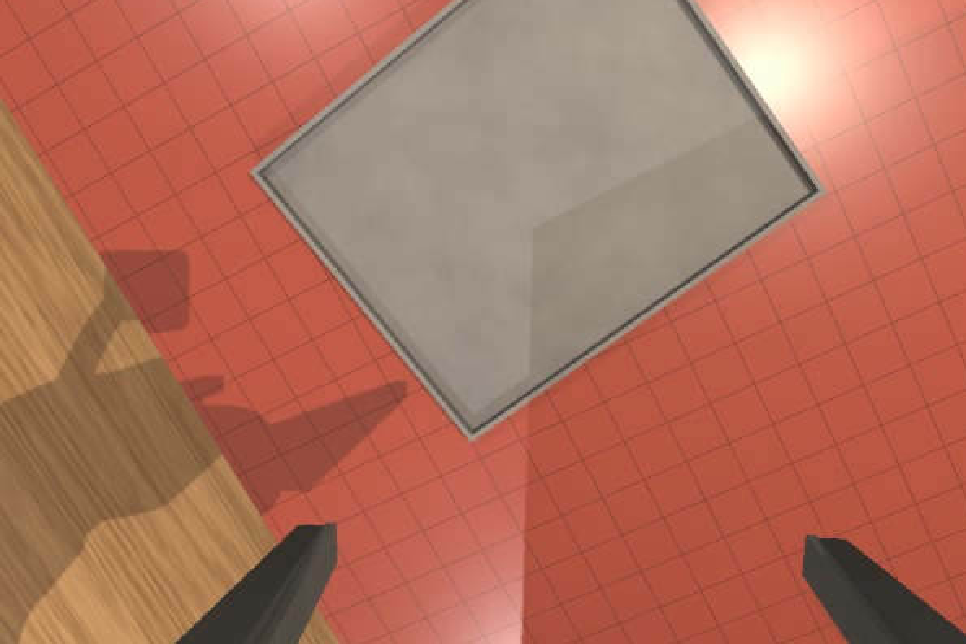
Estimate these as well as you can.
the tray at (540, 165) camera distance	0.345 m.
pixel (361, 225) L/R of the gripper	Left.
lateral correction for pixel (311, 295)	Left.
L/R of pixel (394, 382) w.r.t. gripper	Left.
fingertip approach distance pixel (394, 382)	0.263 m.
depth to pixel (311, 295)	0.368 m.
